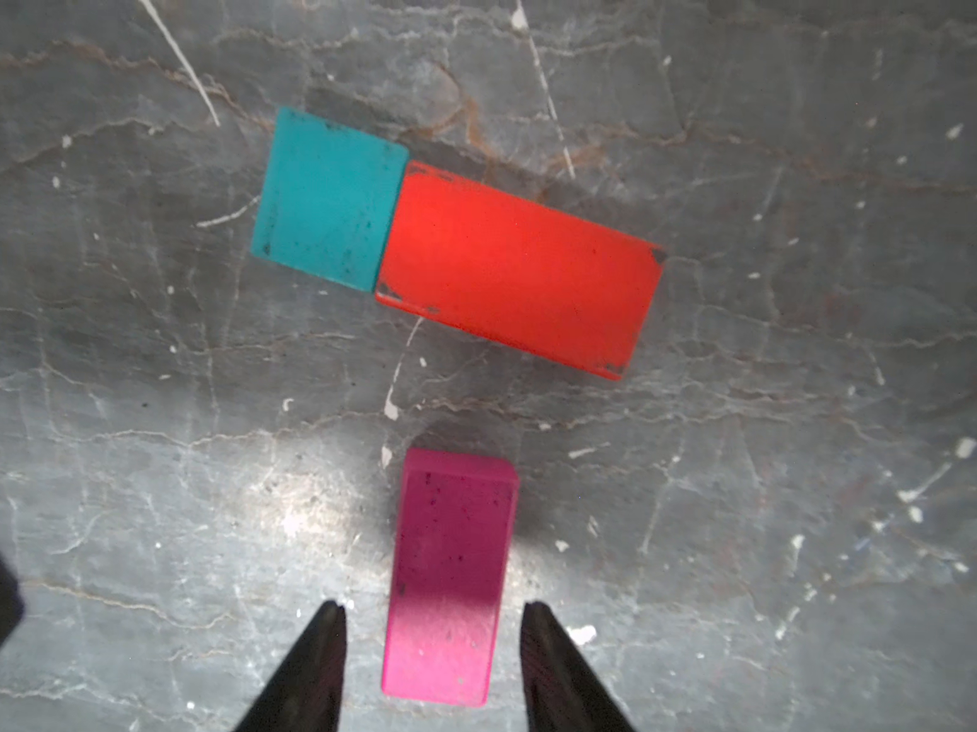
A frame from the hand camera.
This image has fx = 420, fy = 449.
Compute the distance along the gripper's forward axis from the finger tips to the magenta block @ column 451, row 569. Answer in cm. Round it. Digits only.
1
